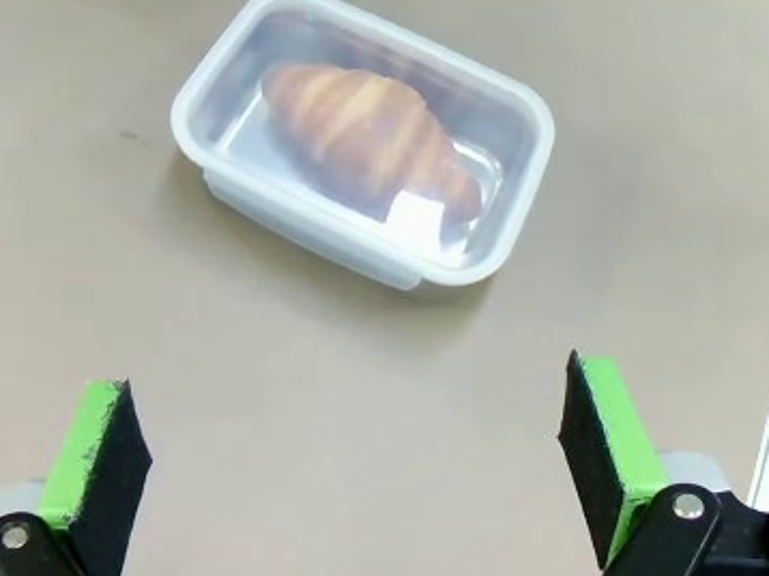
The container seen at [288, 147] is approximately fifteen centimetres in width.
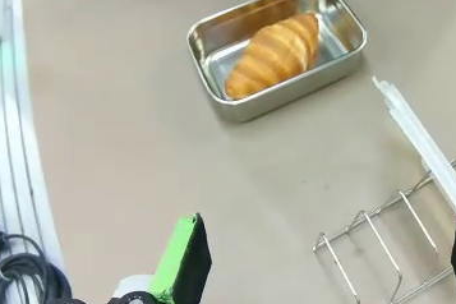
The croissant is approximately six centimetres in width.
